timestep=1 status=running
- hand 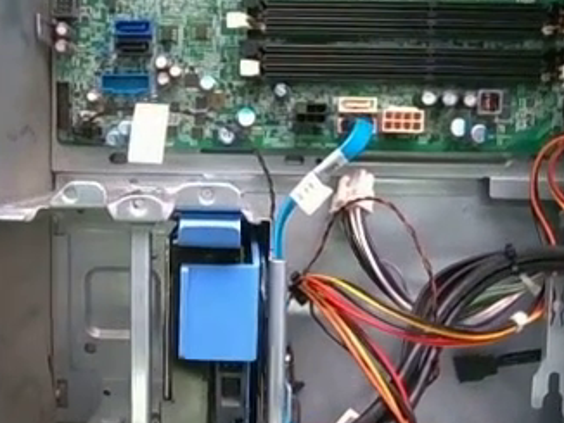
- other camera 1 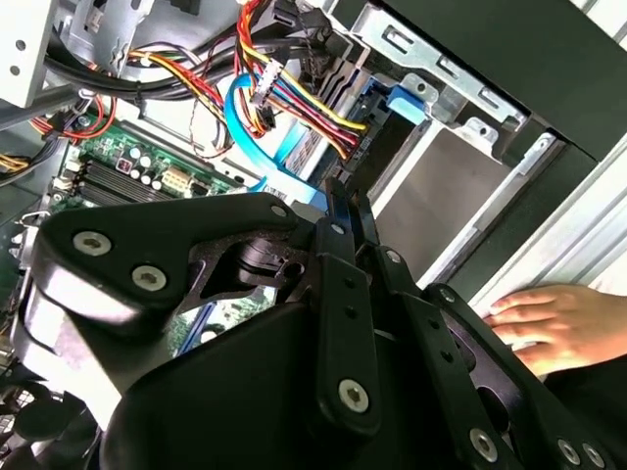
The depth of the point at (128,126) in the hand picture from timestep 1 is 312 mm.
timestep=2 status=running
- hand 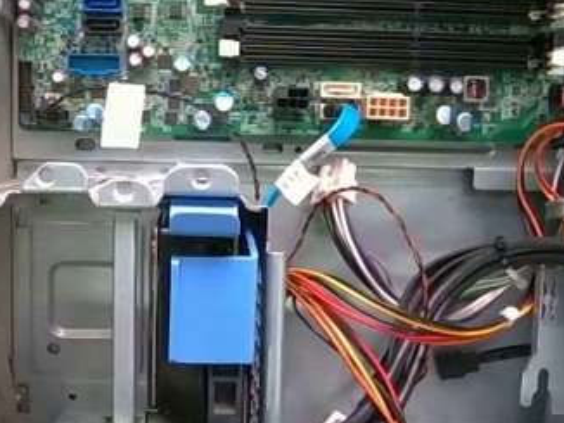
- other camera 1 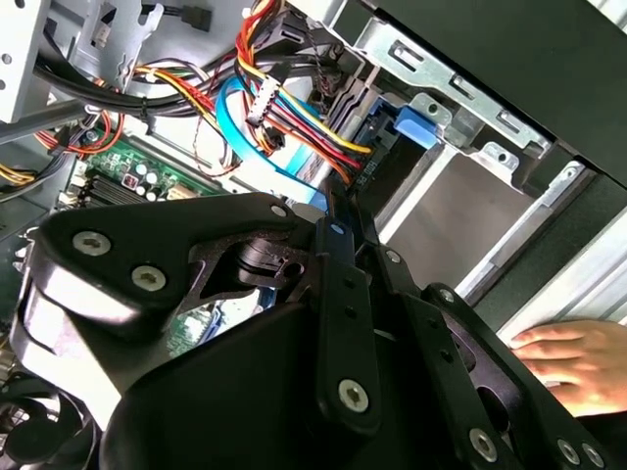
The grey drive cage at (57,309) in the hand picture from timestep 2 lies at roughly 313 mm from the camera.
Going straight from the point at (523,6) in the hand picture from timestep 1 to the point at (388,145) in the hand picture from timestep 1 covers 86 mm.
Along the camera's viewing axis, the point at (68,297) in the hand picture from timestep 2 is 314 mm out.
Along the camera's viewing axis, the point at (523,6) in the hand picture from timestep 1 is 321 mm out.
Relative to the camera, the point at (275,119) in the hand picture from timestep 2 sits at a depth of 303 mm.
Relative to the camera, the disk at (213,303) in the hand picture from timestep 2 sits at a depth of 165 mm.
